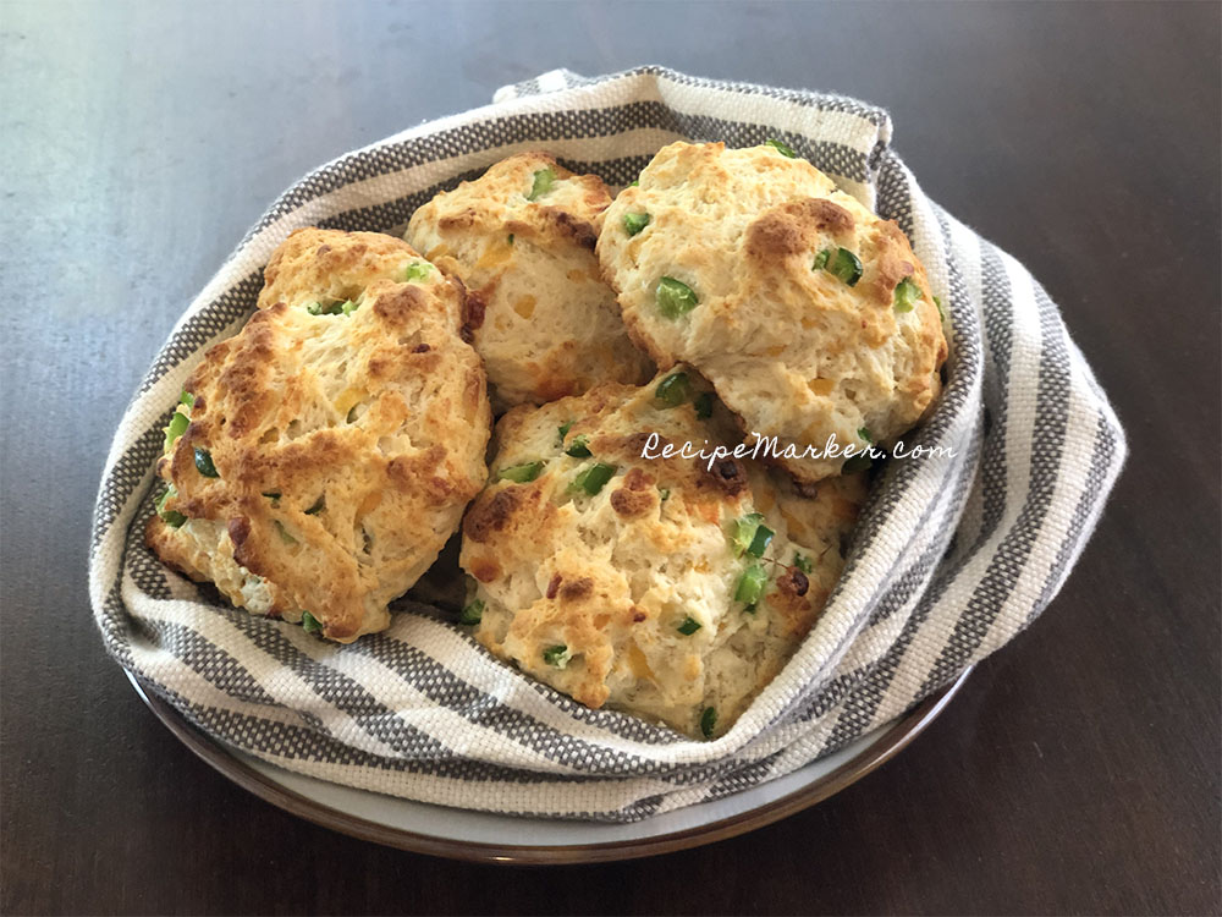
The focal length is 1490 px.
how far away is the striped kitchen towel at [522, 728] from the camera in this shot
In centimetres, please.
Roughly 33.2 centimetres from the viewpoint.

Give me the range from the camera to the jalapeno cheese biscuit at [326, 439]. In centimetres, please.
Approximately 34.2 centimetres.

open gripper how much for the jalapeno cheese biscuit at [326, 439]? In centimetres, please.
Somewhere near 7.2 centimetres.

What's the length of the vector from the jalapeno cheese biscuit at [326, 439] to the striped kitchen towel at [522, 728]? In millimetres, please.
Just about 80 millimetres.

